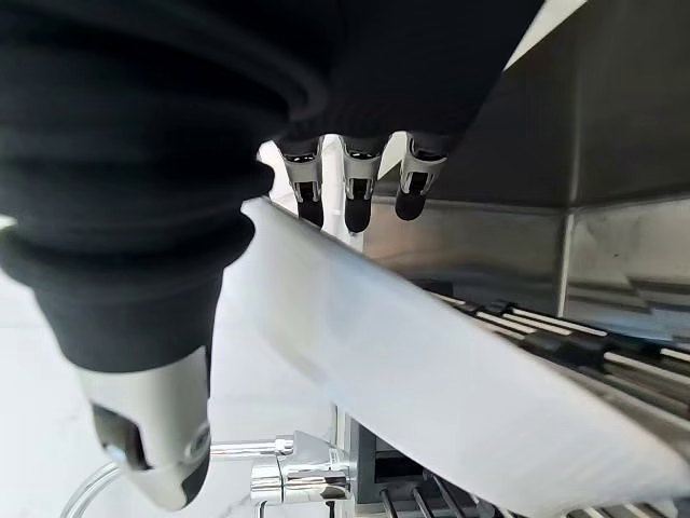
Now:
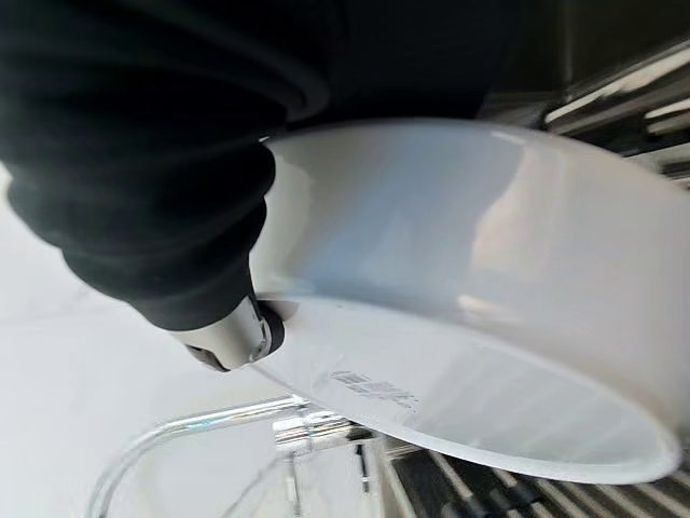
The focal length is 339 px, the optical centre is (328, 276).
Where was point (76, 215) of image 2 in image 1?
on the gripper
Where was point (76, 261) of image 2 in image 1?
on the gripper
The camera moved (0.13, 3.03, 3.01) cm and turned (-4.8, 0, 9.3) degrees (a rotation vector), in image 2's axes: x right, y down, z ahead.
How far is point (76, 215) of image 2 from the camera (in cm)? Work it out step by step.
Match in image 1: it moves with the camera, so can't triangulate
Depth ≈ 5.2 cm
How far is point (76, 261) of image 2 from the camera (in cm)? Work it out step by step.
Match in image 1: it moves with the camera, so can't triangulate
Depth ≈ 6.1 cm
